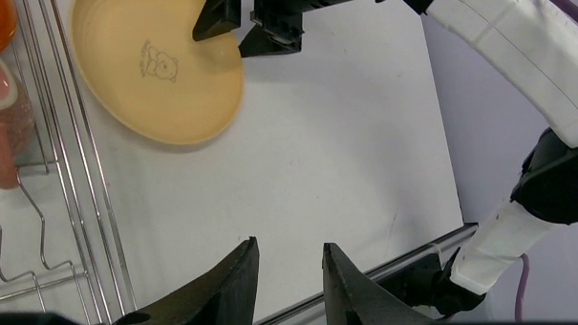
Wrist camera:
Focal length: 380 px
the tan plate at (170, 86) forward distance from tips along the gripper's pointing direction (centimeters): 31.0
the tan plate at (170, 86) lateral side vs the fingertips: left
